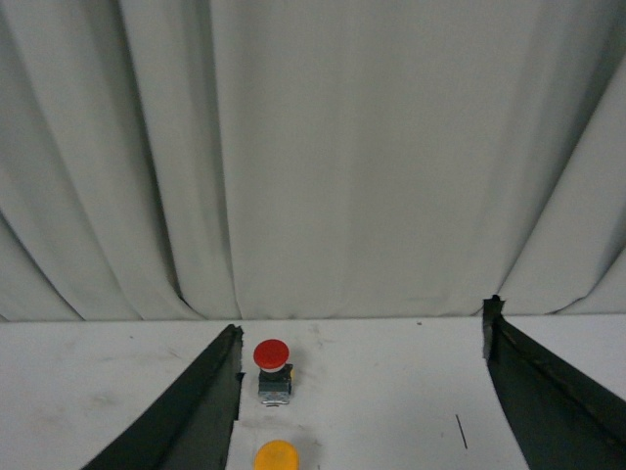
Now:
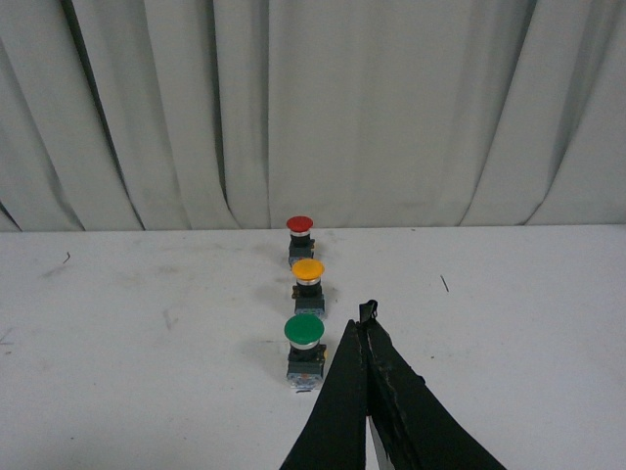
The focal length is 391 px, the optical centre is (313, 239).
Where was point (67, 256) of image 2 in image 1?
out of view
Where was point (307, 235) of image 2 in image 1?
[282, 368]
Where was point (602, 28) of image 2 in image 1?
out of view
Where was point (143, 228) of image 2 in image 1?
[81, 319]
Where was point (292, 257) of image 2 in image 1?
[263, 391]
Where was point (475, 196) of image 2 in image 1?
[501, 290]
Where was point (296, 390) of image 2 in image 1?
out of view
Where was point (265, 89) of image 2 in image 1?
[220, 174]
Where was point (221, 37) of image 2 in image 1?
[147, 113]
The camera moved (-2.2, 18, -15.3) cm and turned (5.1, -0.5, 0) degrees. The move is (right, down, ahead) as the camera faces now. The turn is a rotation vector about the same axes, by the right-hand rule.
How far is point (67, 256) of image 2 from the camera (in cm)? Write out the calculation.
In image 1: out of view, so can't triangulate
Estimated depth ≈ 62.3 cm
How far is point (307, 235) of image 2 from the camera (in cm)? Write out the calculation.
In image 1: (282, 368)
Lens distortion: small
Without the rotation = (282, 368) rotated by (-5.1, 0.5, 0) degrees = (284, 408)
Shift in y = 408 - 235 = 173 px
Pixels from centre = 408 - 239 = 169 px
Depth = (focal length * move down - pixels from centre * move ahead) / shift = (391 * 18 - 169 * (-15.3)) / 173 = (7038 - (-2585.7)) / 173 = 9623.7 / 173 = 55.6 cm
